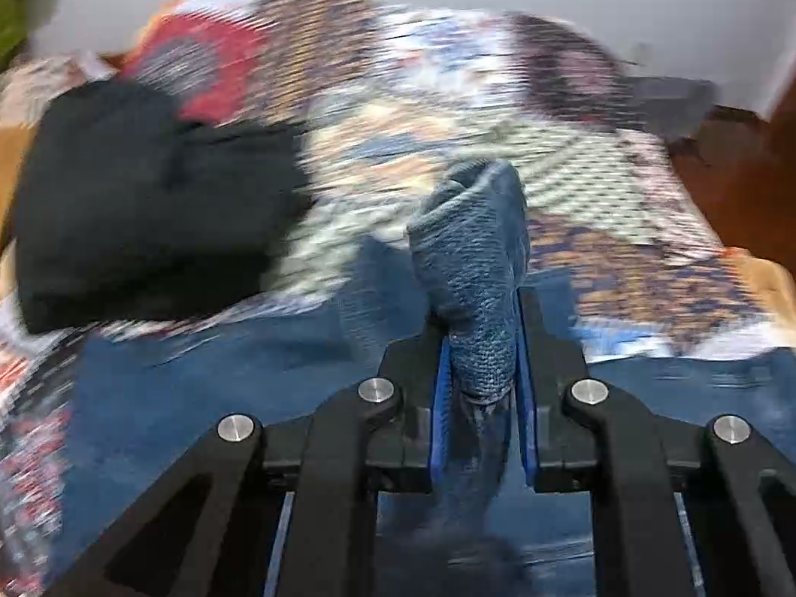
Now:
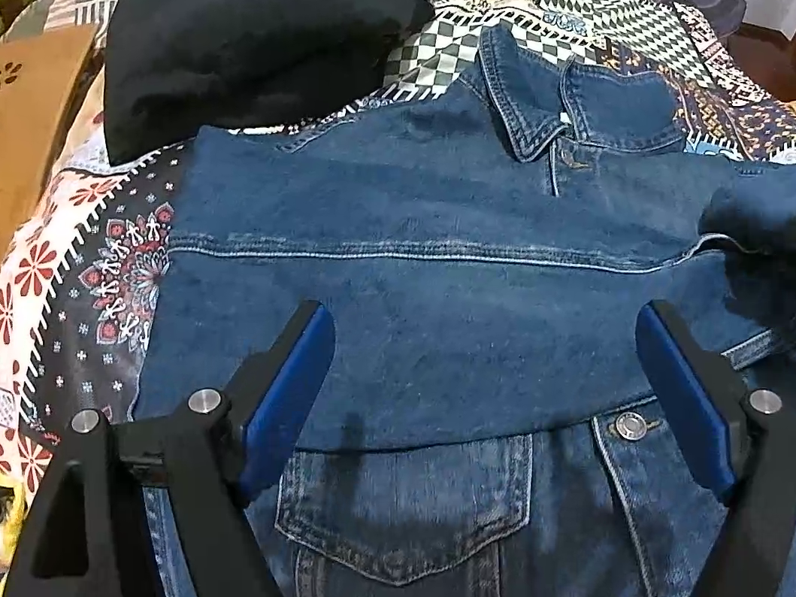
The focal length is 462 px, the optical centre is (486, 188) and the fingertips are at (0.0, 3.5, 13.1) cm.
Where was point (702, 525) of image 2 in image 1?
out of view
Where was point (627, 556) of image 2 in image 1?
out of view
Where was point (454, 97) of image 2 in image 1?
[316, 320]
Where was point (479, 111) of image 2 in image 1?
[341, 342]
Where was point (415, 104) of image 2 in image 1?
[279, 323]
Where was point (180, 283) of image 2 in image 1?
[77, 491]
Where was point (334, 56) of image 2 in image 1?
[203, 263]
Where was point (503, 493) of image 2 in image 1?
out of view
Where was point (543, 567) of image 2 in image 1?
out of view
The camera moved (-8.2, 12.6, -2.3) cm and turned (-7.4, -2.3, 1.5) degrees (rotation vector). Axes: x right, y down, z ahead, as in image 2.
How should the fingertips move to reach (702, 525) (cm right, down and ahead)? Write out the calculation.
In image 1: out of view, so can't triangulate
Estimated depth ≈ 13.2 cm
Right of the camera ≈ 8.5 cm
Down from the camera ≈ 13.3 cm
Offset = (right, down, depth) − fingertips = (8.5, 13.3, 13.2) − (0.0, 3.5, 13.1) = (8.5, 9.8, 0.1) cm
Between the fingers? no
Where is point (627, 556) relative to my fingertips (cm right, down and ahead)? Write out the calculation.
In image 1: out of view, so can't triangulate
Estimated depth ≈ 12.8 cm
Right of the camera ≈ 5.3 cm
Down from the camera ≈ 13.9 cm
Offset = (right, down, depth) − fingertips = (5.3, 13.9, 12.8) − (0.0, 3.5, 13.1) = (5.3, 10.4, -0.3) cm
Between the fingers? no
